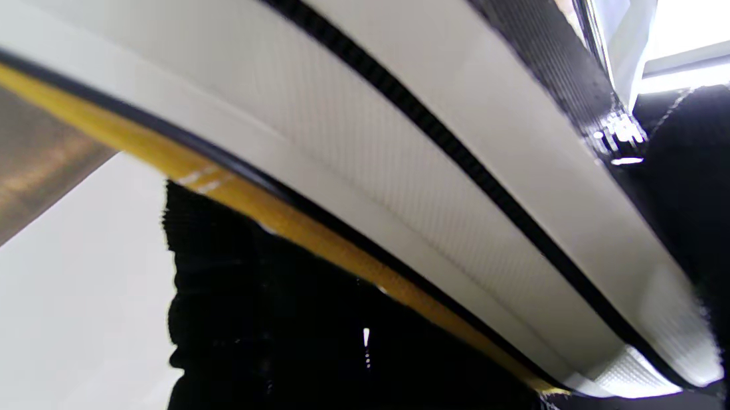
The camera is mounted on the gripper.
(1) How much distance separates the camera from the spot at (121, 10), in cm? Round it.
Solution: 5 centimetres from the camera.
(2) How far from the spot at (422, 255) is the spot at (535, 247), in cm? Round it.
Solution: Around 2 centimetres, point to point.
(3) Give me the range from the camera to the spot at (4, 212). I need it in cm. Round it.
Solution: Around 38 centimetres.
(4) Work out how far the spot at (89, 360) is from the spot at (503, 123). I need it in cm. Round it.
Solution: 52 centimetres
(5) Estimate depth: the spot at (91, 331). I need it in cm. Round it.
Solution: Maybe 42 centimetres.
